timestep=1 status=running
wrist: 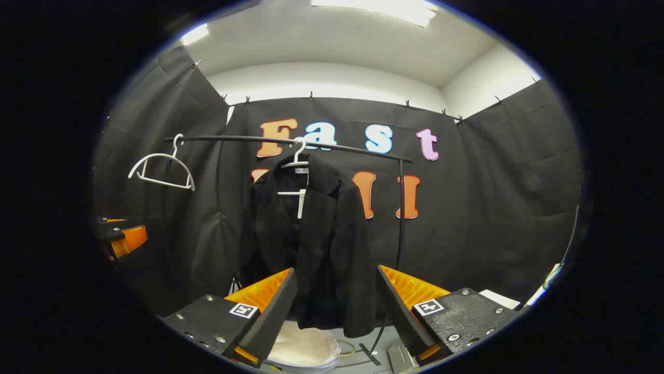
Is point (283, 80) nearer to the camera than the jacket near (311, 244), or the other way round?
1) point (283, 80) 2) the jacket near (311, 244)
2
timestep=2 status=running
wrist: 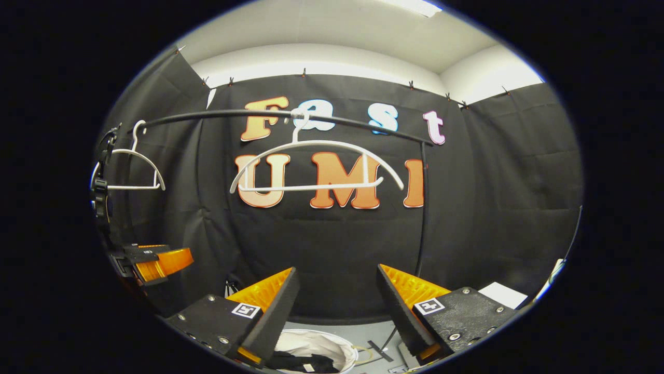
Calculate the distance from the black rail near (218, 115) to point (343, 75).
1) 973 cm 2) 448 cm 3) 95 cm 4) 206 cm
3
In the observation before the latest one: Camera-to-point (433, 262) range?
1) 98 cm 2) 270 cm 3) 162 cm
1
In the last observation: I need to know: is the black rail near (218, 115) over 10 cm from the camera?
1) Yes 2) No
1
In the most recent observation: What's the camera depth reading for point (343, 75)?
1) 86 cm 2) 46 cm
1
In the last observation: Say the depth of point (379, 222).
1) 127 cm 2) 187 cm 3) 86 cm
3
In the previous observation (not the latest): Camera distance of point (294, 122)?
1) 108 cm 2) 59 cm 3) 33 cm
1
